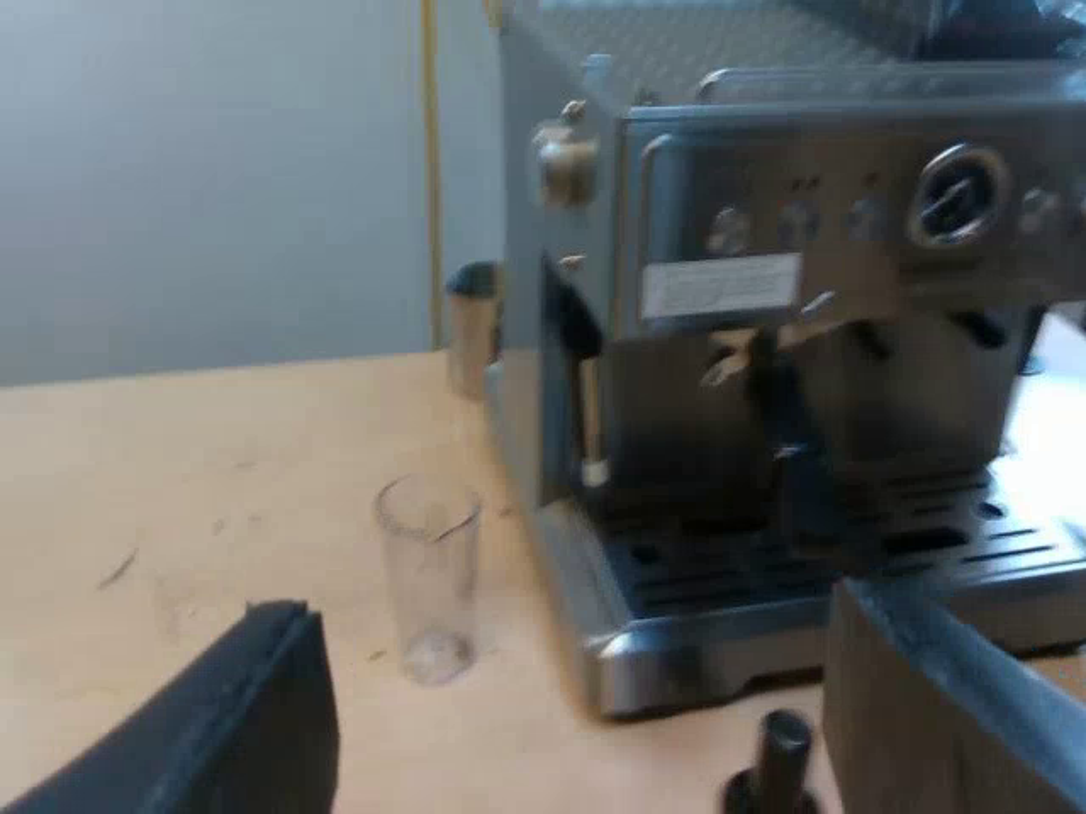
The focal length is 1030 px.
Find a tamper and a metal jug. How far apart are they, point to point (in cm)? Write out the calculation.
Tamper: at (778, 763), depth ≈ 46.0 cm
Metal jug: at (472, 326), depth ≈ 77.8 cm
Offset in the image plane ≈ 28.0 cm
Depth offset = 77.8 - 46.0 = 31.8 cm
Straight-line distance = √(offset in the image plane² + depth offset²) = √(28.0² + 31.8²) = 42.4 cm
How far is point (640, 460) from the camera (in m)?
0.61
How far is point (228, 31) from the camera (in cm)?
105.3
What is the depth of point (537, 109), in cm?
52.2
